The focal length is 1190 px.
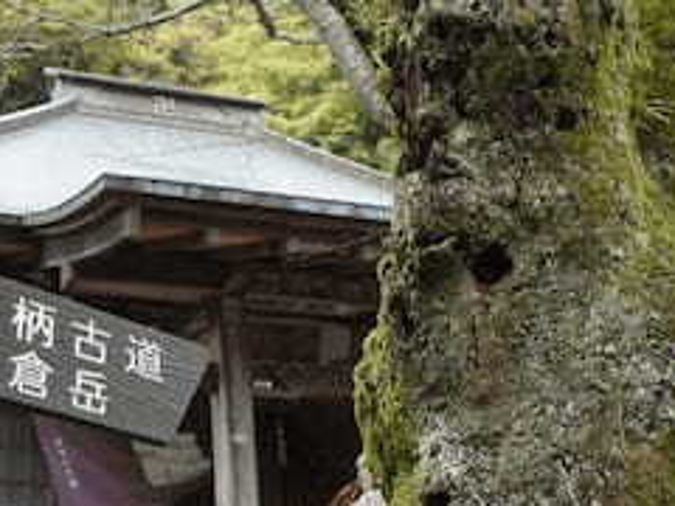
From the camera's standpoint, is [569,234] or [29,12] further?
[29,12]

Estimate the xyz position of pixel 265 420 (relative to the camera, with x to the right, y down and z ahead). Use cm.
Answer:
(-61, 141, 993)

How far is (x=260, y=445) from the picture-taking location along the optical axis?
9.86m

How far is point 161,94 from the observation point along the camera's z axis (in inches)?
570

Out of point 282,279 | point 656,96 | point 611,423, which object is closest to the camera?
point 611,423

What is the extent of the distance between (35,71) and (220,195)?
14.4 meters

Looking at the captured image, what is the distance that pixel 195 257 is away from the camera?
768 cm

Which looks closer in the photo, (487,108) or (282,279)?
(487,108)

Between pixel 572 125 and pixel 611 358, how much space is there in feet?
1.63

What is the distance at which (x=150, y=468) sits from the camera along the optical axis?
8.31 meters

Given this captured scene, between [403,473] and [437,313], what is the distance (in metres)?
0.33

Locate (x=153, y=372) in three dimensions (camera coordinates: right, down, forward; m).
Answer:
(-0.45, 0.29, 2.86)

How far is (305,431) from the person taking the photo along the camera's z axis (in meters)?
10.1

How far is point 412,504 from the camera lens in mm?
2286

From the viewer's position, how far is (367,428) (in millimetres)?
2578

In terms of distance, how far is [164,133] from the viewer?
565 inches

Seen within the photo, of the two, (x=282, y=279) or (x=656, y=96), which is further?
(x=282, y=279)

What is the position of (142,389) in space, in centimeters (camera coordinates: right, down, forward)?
(-47, 33, 284)

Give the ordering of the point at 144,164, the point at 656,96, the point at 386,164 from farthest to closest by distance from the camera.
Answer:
the point at 386,164 → the point at 144,164 → the point at 656,96

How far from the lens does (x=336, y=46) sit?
362 centimetres

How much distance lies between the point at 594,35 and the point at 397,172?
482mm

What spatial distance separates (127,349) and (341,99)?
16242mm

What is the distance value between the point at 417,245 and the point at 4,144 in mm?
10651
